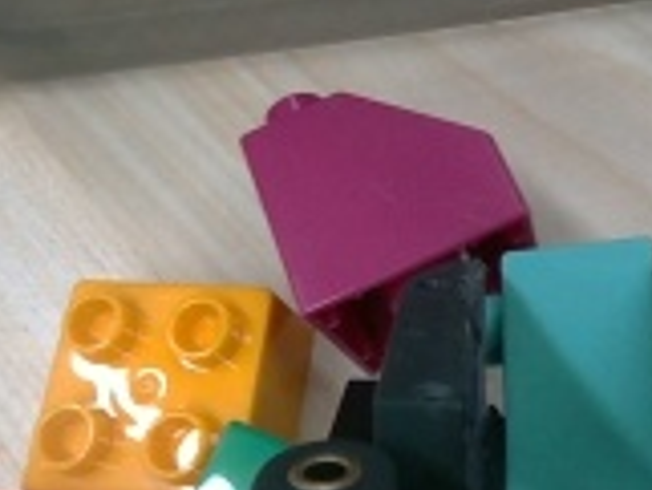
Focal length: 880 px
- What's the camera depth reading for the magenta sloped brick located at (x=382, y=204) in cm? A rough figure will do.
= 11
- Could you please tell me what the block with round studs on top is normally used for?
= Building toy structures
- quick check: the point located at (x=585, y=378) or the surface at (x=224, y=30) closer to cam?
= point located at (x=585, y=378)
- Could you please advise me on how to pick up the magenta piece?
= Grip it gently by its flat, parallel sides.
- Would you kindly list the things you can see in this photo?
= There are orange, magenta, teal and green plastic pieces and a dark gripper on a pale wood-grain surface.
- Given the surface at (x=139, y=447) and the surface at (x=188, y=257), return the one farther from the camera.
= surface at (x=188, y=257)
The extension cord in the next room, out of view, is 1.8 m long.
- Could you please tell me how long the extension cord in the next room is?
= The extension cord is 1.8 m long.
